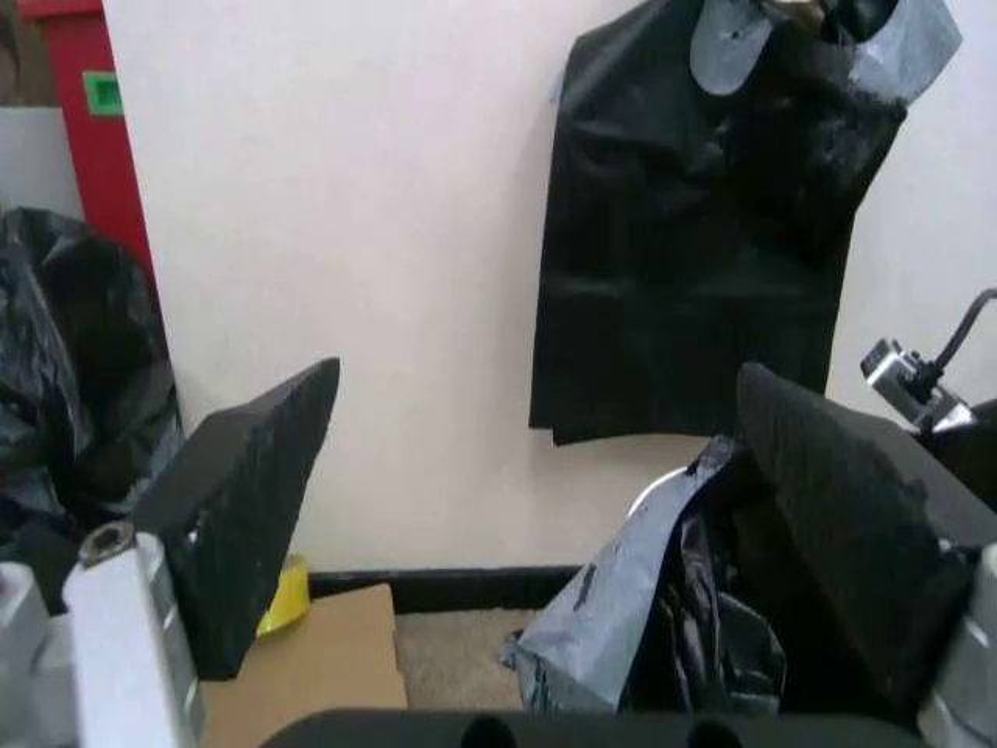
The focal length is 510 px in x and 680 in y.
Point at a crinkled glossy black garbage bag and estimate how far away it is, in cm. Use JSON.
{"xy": [697, 232], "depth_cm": 52.2}
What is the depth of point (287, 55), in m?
0.505
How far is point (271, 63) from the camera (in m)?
0.507
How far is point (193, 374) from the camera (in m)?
0.593
